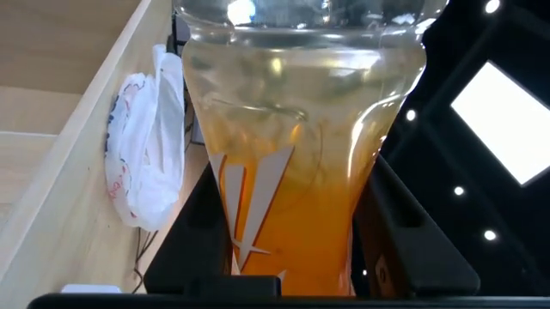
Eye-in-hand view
Can you measure the surface at (113, 202) to the surface at (112, 32)? -> 703 millimetres
i need the depth for the surface at (131, 118) -> 423 millimetres
Find which of the surface at (101, 134) and the surface at (113, 202) lies farther from the camera. -> the surface at (113, 202)
Distance to the surface at (112, 32) exceeds distance to the surface at (32, 190) by how much? -> 658 millimetres
Can you estimate how far the surface at (58, 245) is from the surface at (131, 118)? -> 211 millimetres
What's the distance from my viewpoint to the surface at (135, 79)? -> 466 millimetres
How far off is the surface at (58, 245) from whoever took this picture? -> 270 millimetres
Compute the norm of the vector from the surface at (135, 79) to the surface at (101, 134). -> 136 millimetres
